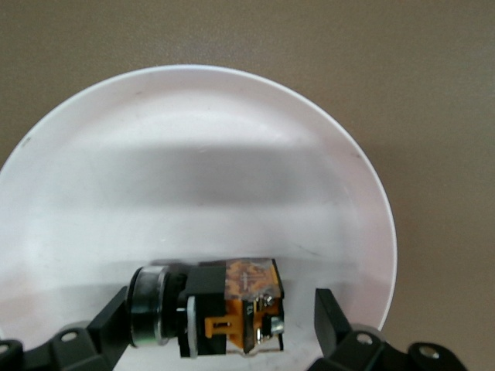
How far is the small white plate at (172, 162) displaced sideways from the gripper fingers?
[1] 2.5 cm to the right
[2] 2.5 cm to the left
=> 2
